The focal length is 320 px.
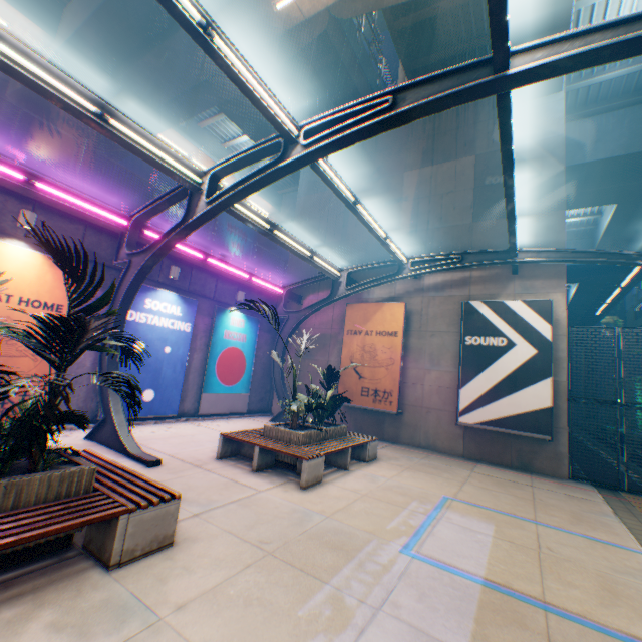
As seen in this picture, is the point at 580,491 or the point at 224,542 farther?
the point at 580,491

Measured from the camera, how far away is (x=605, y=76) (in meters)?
12.7

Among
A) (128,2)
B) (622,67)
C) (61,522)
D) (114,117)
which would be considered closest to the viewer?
(61,522)

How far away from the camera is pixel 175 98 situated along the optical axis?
13562 millimetres

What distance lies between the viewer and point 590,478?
9.76 meters

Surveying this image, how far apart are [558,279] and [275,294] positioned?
11066mm

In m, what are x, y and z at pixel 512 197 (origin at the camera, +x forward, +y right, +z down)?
(7.23, 4.30, -2.79)

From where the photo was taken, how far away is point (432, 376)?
12578mm

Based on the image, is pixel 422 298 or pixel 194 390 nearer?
pixel 194 390

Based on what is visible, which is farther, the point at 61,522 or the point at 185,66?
the point at 185,66

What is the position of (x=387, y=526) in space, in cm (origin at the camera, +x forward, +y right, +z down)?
(529, 110, 338)

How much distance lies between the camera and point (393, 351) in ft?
41.7

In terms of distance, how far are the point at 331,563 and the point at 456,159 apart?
15.1 meters

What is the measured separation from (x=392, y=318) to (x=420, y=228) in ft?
14.3

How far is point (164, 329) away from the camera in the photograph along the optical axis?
1122cm

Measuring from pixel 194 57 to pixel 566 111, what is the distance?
1609 centimetres

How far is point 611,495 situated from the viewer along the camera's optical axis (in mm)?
8859

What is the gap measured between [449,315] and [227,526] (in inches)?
425

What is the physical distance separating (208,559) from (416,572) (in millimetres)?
2604

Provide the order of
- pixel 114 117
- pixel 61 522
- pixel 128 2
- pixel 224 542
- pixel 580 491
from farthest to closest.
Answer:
pixel 128 2 → pixel 580 491 → pixel 114 117 → pixel 224 542 → pixel 61 522

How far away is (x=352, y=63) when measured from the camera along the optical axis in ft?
47.1

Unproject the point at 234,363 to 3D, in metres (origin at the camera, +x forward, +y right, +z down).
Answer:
(13.98, -3.78, 1.86)

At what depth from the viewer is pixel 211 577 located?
11.6ft
